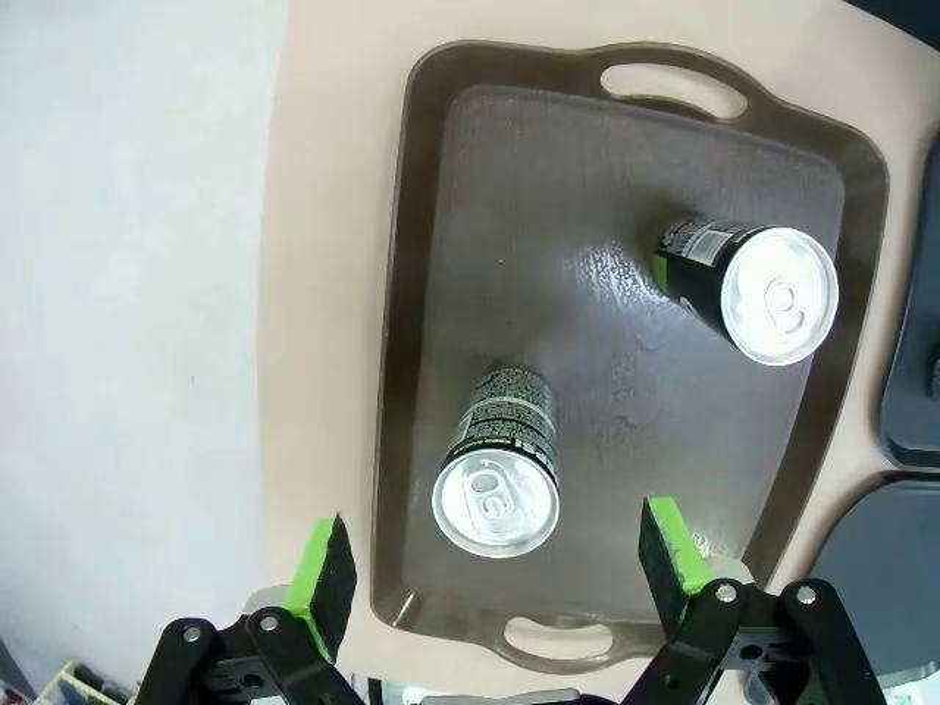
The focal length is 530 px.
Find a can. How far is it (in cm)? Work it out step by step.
Position in the image: (494, 498)
Endpoints: (444, 462), (554, 462)
Apparent span = 554 − 444 = 110 px
True span ≈ 4.5 cm
Distance = focal length × true span / apparent span = 530 × 4.5 / 110 = 21.7 cm
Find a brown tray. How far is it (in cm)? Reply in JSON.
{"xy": [544, 184], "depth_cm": 28.1}
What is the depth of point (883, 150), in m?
0.248
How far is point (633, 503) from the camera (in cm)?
33.4
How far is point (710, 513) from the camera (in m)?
0.331
